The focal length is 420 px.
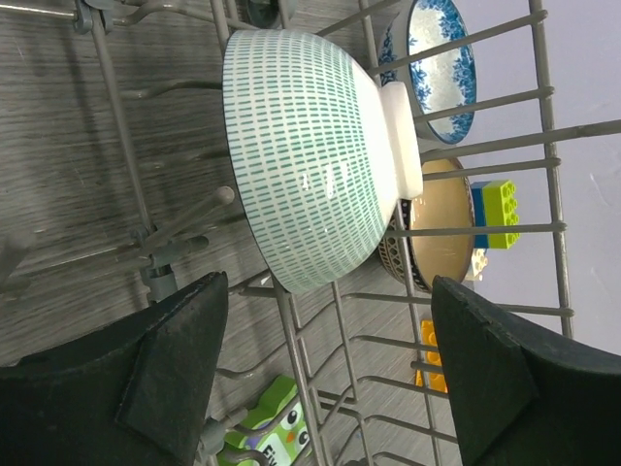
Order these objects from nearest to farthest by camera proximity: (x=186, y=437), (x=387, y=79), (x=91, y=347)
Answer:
1. (x=91, y=347)
2. (x=186, y=437)
3. (x=387, y=79)

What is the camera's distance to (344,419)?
322 mm

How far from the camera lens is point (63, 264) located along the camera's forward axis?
0.606 ft

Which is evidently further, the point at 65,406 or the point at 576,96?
the point at 576,96

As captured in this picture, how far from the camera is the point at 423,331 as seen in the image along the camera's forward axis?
1.313 ft

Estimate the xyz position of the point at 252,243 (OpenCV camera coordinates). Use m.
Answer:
(-0.035, 0.006, 0.257)

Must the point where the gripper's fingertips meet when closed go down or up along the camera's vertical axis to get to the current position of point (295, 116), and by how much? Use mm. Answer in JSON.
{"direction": "up", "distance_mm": 57}

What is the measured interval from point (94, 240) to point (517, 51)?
432mm

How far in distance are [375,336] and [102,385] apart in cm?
30.1

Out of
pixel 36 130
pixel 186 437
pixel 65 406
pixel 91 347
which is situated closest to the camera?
pixel 65 406

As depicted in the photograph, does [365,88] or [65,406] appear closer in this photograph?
[65,406]

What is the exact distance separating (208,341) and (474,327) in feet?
0.252

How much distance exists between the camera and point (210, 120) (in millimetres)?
240

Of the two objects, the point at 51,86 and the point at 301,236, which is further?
the point at 51,86

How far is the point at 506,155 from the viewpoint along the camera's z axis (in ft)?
1.529

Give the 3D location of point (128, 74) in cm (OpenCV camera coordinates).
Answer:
(-8.8, -7.7, 20.8)

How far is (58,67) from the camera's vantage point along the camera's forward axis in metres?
0.186

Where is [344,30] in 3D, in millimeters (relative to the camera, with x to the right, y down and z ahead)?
(27, -156, 323)

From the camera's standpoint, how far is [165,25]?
8.71 inches

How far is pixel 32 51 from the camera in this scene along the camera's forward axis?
0.179m

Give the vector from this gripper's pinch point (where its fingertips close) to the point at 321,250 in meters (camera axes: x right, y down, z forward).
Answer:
(-0.002, -0.012, 0.002)

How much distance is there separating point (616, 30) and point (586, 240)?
0.685 feet

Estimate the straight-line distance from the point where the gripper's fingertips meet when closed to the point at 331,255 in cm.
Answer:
1.2

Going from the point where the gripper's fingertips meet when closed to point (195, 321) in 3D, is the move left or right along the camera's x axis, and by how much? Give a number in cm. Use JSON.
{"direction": "left", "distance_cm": 3.8}

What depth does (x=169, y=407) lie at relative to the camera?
0.328ft

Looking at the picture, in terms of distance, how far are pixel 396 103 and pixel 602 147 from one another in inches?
14.55

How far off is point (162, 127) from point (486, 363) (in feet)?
0.625
